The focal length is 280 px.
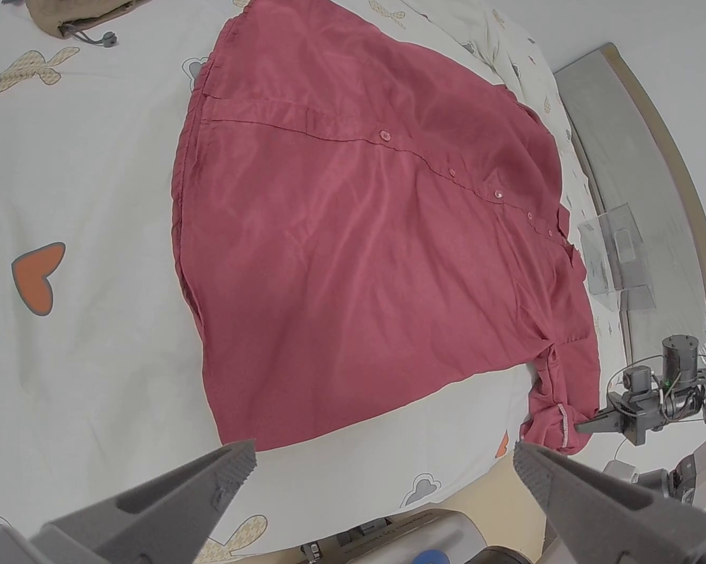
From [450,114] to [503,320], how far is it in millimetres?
257

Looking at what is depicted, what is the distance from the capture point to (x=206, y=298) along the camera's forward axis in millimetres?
152

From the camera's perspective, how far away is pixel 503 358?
24.7 cm

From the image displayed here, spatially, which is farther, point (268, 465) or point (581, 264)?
point (581, 264)

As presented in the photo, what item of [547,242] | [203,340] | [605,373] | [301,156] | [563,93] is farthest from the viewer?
[563,93]

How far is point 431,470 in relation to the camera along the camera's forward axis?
0.209 meters

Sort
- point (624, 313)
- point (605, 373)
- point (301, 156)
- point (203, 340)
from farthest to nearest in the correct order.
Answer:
point (624, 313) > point (605, 373) > point (301, 156) > point (203, 340)

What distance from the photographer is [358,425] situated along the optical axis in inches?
7.37

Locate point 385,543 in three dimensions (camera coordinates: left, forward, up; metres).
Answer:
(-0.042, 0.314, -0.405)

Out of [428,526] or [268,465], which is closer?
[268,465]

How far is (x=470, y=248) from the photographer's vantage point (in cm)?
28.4

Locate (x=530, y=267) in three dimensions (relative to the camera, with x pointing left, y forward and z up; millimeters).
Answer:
(-253, 347, 26)

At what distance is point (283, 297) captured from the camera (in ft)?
0.576

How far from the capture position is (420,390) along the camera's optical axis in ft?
0.604

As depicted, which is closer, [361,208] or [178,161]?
[178,161]

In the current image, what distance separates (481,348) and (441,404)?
0.221ft

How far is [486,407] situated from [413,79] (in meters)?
0.384

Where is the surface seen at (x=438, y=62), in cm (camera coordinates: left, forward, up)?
(-9.9, 28.5, 27.8)

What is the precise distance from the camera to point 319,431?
0.152m

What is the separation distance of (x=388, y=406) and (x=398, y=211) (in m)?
0.159

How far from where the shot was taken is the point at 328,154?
0.222 metres

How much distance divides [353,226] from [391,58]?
0.234 metres

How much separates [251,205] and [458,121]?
10.74 inches
